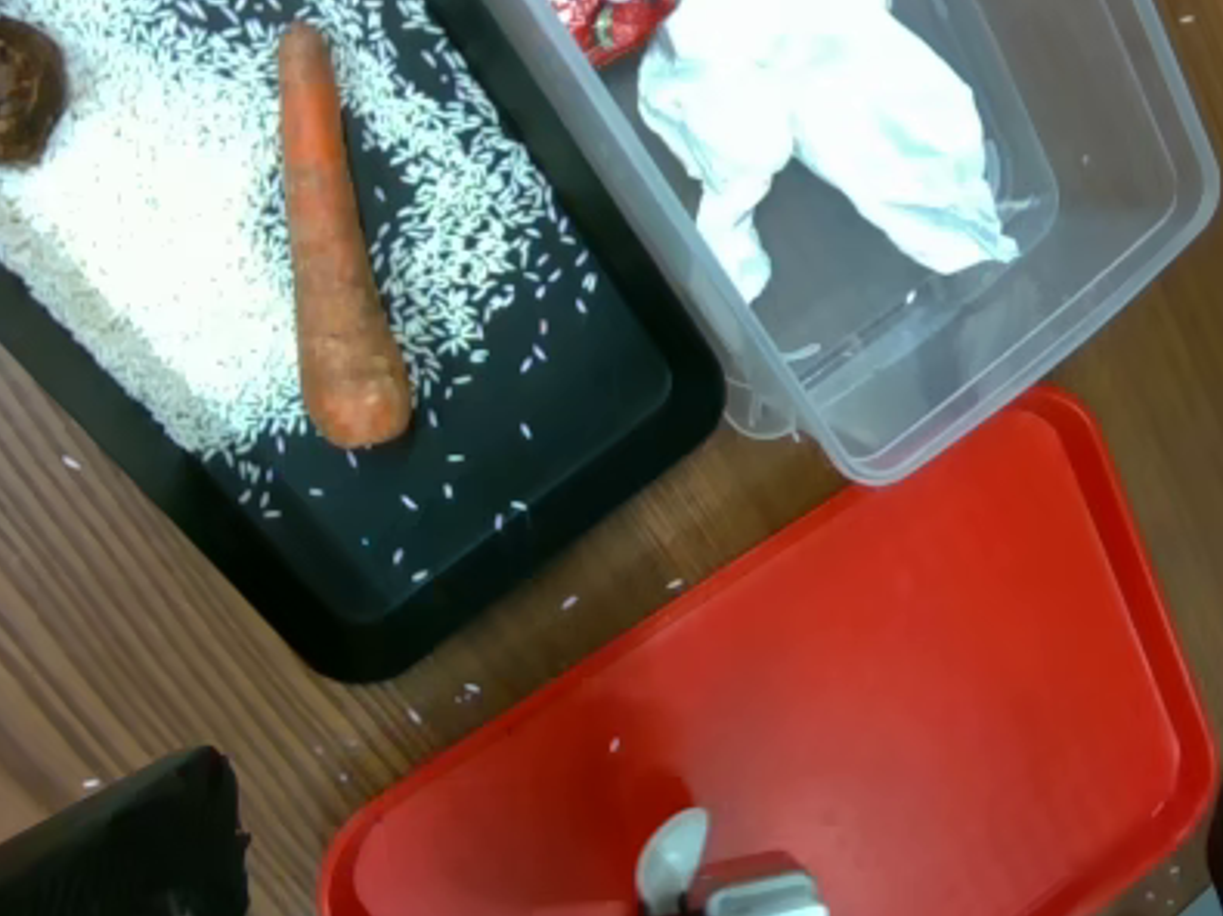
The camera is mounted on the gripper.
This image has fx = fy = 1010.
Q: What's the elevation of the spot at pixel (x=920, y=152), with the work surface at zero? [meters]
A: roughly 0.048 metres
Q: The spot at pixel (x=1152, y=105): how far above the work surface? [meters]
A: roughly 0.097 metres
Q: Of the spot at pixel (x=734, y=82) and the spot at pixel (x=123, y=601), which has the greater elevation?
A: the spot at pixel (x=734, y=82)
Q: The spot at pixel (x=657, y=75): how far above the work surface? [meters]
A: roughly 0.027 metres
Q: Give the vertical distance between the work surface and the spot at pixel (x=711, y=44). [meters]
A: roughly 0.039 metres
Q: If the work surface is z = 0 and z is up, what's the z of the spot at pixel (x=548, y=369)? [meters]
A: roughly 0.000 metres
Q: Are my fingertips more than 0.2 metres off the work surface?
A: yes
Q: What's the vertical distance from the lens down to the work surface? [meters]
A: roughly 0.403 metres
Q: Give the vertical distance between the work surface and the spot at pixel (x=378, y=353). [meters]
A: roughly 0.036 metres
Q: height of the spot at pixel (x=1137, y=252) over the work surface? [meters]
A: roughly 0.102 metres
